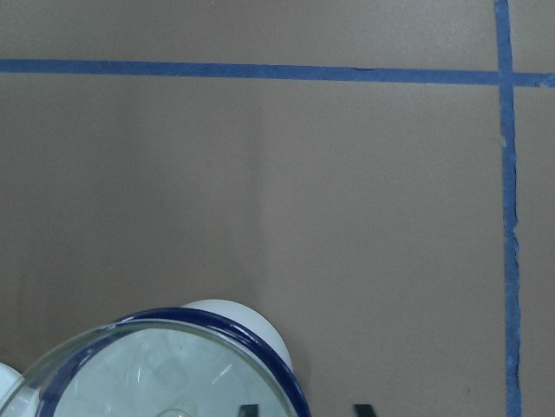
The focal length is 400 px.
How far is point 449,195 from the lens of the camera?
0.859 ft

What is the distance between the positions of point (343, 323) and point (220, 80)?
0.179 meters

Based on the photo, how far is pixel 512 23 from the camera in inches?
10.75

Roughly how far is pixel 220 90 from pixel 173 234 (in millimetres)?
101

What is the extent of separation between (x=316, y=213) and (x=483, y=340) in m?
0.131

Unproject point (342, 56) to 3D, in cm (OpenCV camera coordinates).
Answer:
(4.3, -10.5, 27.3)

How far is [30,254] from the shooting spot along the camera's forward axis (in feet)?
0.863

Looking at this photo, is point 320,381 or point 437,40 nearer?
point 320,381

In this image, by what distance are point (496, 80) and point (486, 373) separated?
7.48 inches

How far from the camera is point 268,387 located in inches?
7.50

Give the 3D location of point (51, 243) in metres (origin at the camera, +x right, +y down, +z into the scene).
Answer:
(-0.148, 0.021, 0.264)

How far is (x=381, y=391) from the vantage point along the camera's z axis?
0.250m

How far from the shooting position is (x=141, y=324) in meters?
0.187

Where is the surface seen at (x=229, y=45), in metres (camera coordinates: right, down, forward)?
(-0.033, -0.113, 0.275)

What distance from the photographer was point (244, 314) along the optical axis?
247 mm

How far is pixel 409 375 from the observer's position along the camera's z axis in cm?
25.1

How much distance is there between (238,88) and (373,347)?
0.623ft

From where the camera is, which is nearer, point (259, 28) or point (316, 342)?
point (316, 342)

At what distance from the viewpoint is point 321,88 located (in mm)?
271

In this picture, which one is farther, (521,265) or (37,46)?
(37,46)

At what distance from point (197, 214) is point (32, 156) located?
0.388 feet
